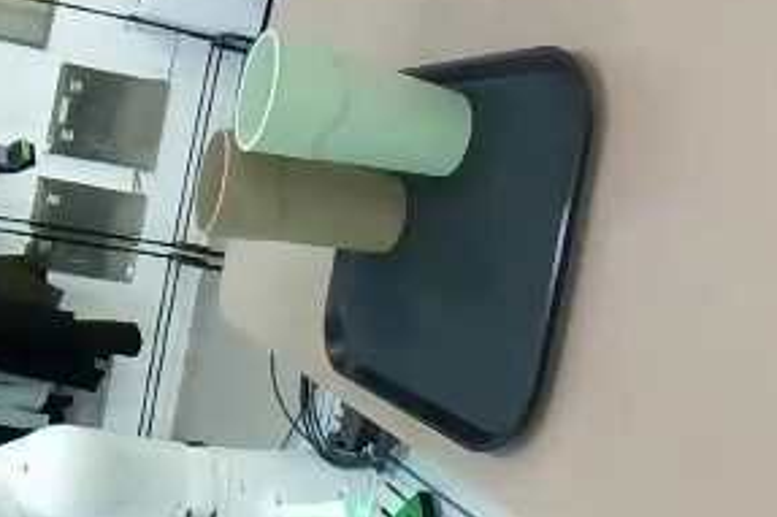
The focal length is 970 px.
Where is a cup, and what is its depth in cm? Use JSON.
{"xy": [309, 101], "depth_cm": 64.3}
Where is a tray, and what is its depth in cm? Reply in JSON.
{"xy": [442, 323], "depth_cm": 70.3}
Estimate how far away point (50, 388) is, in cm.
436.1
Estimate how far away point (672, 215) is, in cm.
48.9
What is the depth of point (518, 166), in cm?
63.3
